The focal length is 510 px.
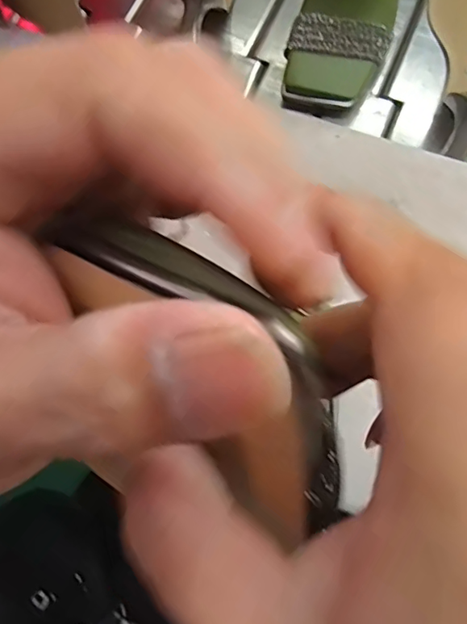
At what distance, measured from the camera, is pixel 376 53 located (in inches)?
16.11

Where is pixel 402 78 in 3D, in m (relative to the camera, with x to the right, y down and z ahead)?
(0.153, -0.212, 0.436)

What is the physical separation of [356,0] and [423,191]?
18.9 cm

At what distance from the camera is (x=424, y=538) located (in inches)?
3.46

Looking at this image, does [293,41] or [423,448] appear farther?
[293,41]

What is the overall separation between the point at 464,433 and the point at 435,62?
44.8 cm

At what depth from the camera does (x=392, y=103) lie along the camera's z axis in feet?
1.420

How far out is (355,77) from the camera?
0.411 m

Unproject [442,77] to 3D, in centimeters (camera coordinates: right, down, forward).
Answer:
(18.7, -21.0, 42.8)

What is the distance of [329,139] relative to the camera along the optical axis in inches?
14.63

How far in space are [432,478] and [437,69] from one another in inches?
17.62

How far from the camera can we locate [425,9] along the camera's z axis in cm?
44.9

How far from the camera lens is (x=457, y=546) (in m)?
0.085

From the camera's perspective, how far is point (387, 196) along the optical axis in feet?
1.172

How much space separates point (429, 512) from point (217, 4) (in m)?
0.480

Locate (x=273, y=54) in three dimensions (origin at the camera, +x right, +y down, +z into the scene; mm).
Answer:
(38, -244, 458)

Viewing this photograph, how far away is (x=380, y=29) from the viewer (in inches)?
15.99

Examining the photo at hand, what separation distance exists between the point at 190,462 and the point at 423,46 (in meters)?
0.467

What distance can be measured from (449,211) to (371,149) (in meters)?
0.074
